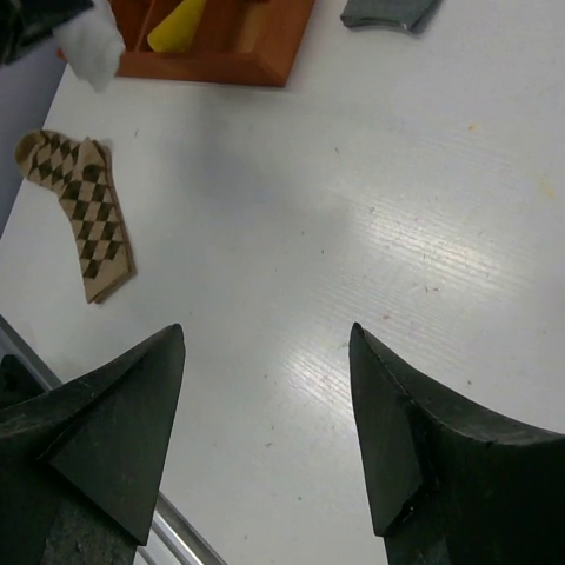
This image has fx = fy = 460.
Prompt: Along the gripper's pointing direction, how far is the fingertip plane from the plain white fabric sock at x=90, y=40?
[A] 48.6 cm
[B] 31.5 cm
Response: B

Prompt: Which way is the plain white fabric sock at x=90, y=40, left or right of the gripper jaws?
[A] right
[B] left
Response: B

